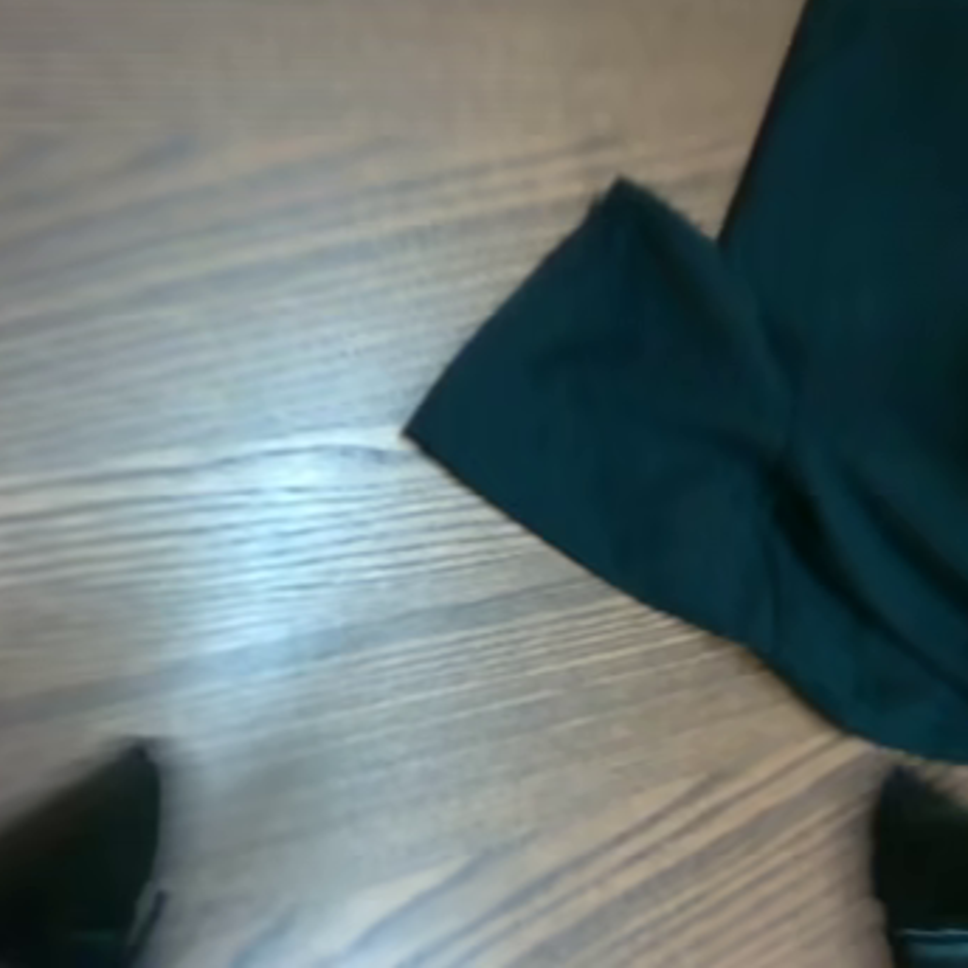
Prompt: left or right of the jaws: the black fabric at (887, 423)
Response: Right.

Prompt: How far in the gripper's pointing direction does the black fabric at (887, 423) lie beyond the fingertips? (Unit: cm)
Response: Approximately 34.1 centimetres.

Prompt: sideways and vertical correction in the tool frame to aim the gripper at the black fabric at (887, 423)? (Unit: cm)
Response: 17.8 centimetres right, then 10.7 centimetres down.

